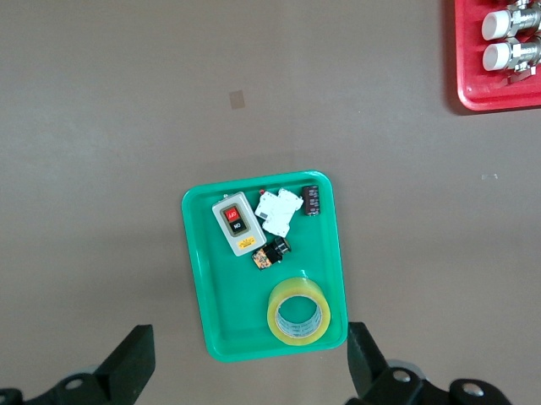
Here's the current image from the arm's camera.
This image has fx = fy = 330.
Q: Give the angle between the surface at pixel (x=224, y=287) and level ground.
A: 1°
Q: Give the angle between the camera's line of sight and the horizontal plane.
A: 83°
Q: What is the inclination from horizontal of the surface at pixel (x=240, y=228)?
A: 6°
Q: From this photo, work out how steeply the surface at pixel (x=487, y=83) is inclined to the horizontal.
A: 1°
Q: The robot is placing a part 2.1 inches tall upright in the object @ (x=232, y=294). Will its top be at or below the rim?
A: no
